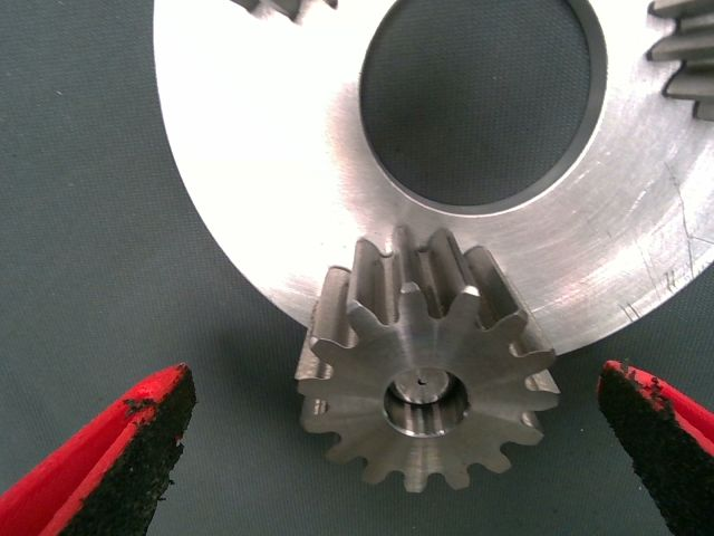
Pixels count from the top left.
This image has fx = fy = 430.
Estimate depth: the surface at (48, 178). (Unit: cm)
10.7

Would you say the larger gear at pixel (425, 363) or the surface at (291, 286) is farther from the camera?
surface at (291, 286)

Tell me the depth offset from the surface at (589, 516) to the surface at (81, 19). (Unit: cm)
-5.3

